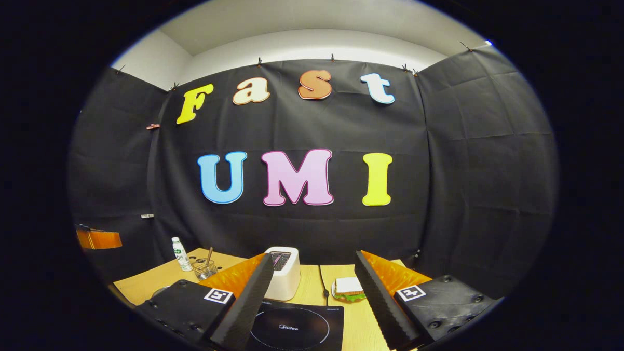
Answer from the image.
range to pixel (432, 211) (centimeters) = 77.2
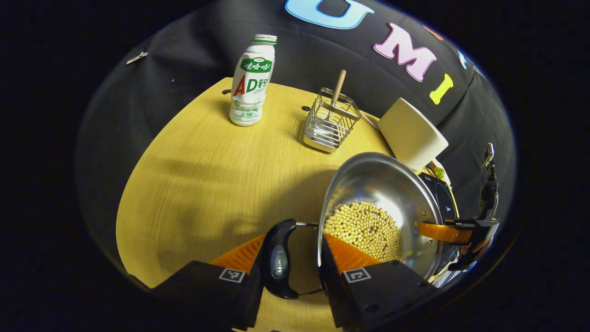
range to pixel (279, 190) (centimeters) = 19.4
